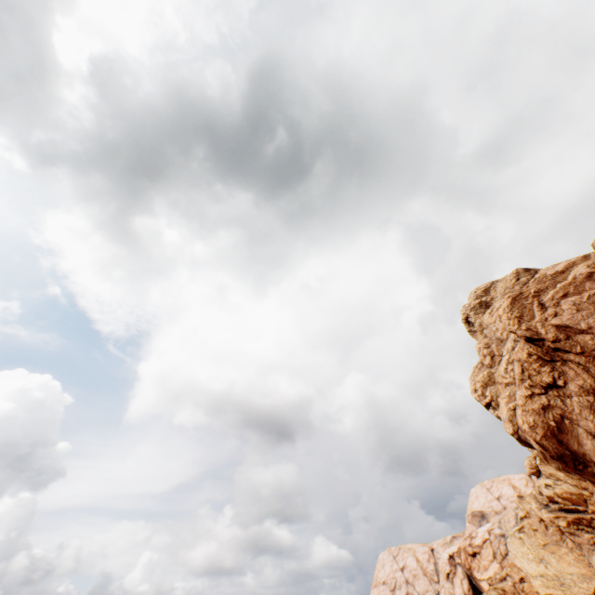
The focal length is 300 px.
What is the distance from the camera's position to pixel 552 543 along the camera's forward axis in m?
51.5

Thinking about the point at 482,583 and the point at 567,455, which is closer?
the point at 567,455

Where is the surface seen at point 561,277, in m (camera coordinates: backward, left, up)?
(-18.55, -16.49, 1.25)

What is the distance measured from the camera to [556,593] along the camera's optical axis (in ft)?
161

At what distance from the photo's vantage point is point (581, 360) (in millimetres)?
16453

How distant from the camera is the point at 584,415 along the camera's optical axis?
16.1 metres

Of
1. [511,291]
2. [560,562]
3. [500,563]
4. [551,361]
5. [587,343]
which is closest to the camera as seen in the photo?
[587,343]

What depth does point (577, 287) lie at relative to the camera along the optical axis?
688 inches

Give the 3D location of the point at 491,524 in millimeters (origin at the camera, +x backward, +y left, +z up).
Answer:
(-75625, -49274, -57782)

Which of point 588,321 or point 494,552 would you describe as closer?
point 588,321

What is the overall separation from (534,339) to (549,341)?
817 mm

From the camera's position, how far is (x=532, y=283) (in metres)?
19.7

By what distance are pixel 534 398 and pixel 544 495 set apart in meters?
48.4

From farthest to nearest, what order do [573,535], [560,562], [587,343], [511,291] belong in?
[560,562] → [573,535] → [511,291] → [587,343]

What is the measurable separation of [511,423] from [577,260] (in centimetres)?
1126

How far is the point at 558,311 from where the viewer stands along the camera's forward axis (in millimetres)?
17562

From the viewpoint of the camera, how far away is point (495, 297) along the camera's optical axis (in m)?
31.7

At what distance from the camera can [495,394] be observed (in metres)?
22.8

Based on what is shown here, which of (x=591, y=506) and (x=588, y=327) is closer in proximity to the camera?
(x=588, y=327)

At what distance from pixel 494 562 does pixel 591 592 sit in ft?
97.2

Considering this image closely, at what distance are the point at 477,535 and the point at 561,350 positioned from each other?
86058mm

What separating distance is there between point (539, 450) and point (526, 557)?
6047cm

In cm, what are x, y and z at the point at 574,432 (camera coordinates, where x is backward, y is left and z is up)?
(-1656, -1540, -753)
